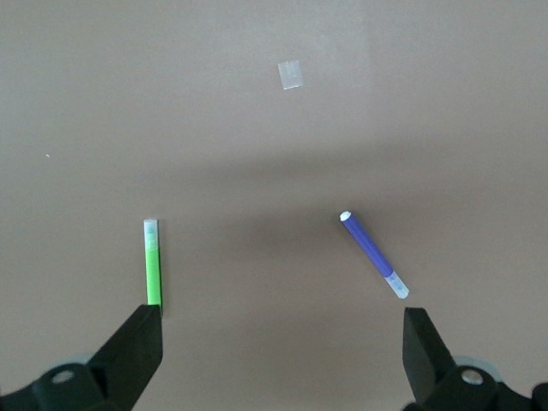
Input: Which direction, right or left, takes the gripper farther from the green pen located at (x=152, y=264)?
Output: right
Input: If the purple pen located at (x=372, y=254) were picked up and set down at the green pen located at (x=152, y=264), which way would it have moved across the image: left or right?
Output: left
Input: moving the gripper 68 cm forward: do the fingertips end up past the green pen located at (x=152, y=264)?
Output: yes
Input: Along the gripper's pointing axis, does a displacement of 50 cm leave the fingertips short of the plane level with the purple pen located at (x=372, y=254)?
Output: no
